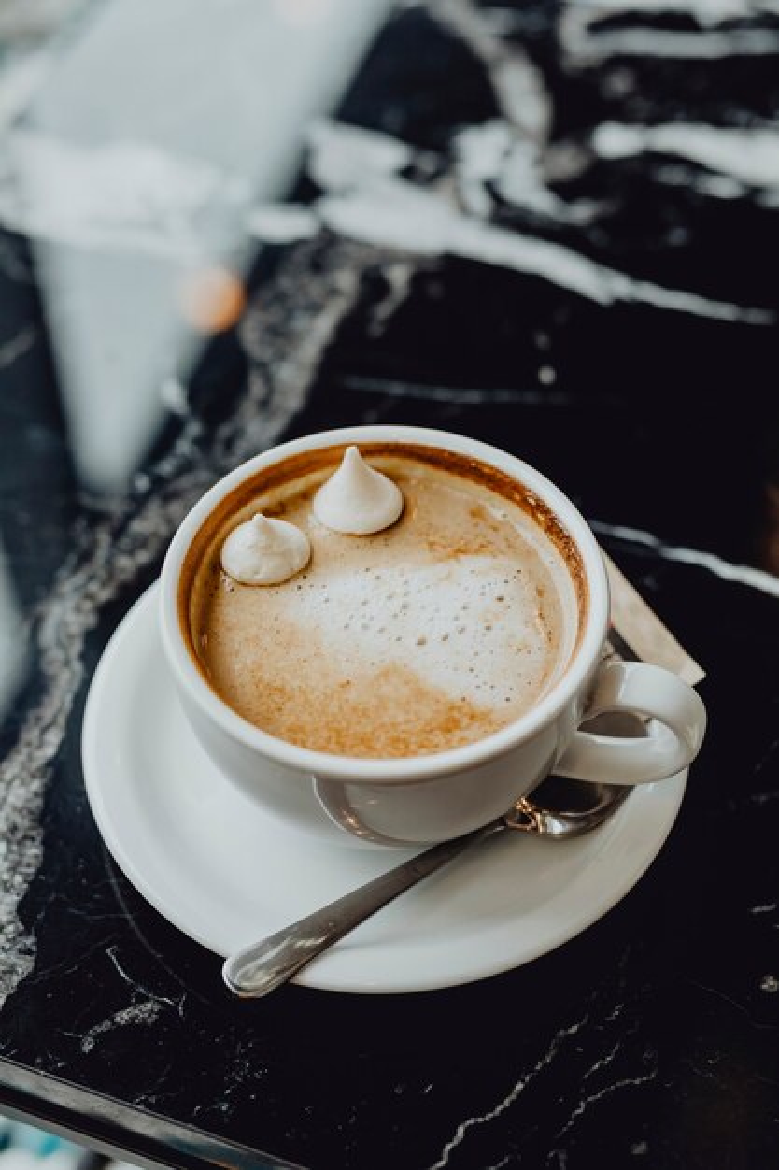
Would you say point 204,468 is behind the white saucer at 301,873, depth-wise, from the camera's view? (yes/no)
yes
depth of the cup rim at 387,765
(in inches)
15.7 in from the camera.
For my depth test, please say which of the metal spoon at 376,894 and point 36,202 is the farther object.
Point 36,202 is the farther one.
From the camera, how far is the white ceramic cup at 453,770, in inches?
It's roughly 15.8 in from the lens.
